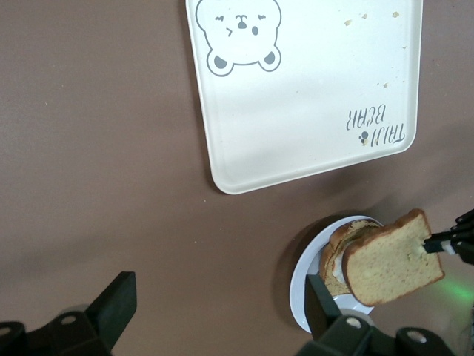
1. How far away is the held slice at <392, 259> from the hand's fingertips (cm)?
Around 34.7 cm to the held slice at <392, 259>.
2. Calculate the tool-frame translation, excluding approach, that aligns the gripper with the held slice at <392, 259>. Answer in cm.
The gripper should go 23.3 cm right and 7.4 cm down.
